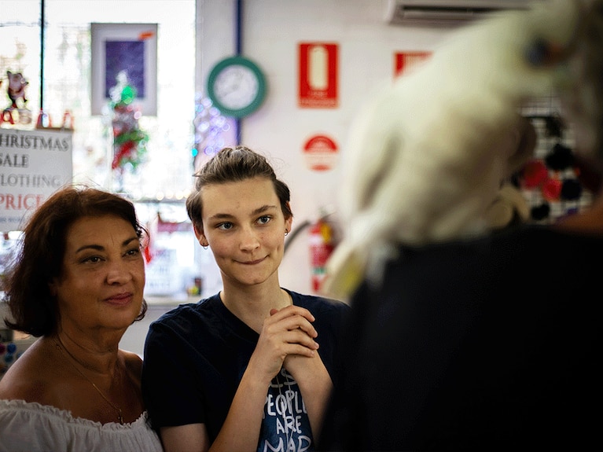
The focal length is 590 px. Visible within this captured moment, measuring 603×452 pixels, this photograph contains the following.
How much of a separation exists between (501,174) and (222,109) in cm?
397

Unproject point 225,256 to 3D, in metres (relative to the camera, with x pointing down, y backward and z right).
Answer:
(0.09, -1.64, -0.21)

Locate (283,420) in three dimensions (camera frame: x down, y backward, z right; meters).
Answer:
(0.50, -1.52, -0.05)

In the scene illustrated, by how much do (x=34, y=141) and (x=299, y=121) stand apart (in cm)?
211

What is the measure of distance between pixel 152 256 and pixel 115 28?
182 centimetres

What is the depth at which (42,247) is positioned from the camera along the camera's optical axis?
1.69 m

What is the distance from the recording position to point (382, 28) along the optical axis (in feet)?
15.2

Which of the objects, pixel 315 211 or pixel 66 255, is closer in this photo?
pixel 66 255

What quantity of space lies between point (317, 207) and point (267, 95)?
0.96 m

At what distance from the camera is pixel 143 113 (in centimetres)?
455

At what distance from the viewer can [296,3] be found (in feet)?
15.2

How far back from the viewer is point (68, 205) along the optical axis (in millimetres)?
1744

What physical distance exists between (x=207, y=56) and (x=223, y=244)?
3.29m

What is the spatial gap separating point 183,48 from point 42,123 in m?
1.78

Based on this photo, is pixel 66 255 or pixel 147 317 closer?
pixel 66 255

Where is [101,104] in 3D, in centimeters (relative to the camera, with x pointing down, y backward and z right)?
(-94, -455, -155)

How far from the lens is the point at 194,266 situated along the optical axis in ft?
14.9

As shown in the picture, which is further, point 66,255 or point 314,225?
point 314,225

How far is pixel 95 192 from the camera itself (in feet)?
5.94

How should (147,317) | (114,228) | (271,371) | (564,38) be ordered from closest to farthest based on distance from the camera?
(564,38), (271,371), (114,228), (147,317)

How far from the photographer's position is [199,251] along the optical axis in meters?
4.52

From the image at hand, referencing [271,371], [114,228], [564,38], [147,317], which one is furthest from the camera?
[147,317]

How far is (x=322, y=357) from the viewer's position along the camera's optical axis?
1660 millimetres
